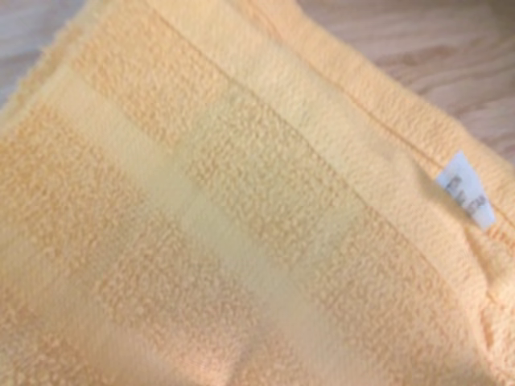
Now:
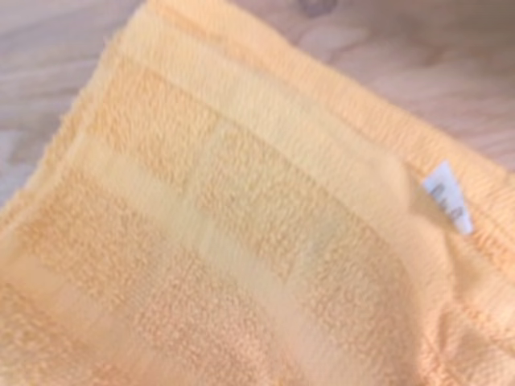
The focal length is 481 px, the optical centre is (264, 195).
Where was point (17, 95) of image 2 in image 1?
out of view
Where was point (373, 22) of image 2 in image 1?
out of view
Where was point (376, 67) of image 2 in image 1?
out of view
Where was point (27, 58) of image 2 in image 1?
out of view
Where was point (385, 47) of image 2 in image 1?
out of view
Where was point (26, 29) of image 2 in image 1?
out of view
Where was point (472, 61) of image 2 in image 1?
out of view
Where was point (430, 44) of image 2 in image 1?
out of view
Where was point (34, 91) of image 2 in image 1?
out of view
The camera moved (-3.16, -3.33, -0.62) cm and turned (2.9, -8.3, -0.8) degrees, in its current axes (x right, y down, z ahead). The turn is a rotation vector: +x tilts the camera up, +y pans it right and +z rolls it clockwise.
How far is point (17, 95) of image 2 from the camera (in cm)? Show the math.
In image 1: out of view, so can't triangulate
Depth ≈ 21.0 cm
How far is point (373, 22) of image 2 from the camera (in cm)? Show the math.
In image 1: out of view, so can't triangulate
Depth ≈ 20.1 cm
